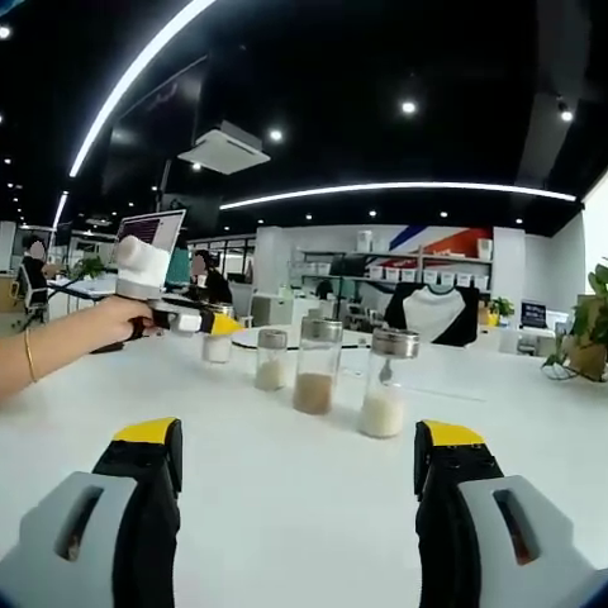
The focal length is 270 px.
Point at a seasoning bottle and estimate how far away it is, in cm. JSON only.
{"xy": [322, 335], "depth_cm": 32.4}
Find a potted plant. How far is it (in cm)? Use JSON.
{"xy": [499, 309], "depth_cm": 238.2}
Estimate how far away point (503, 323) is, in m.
2.223
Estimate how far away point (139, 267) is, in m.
0.283
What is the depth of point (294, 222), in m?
5.937
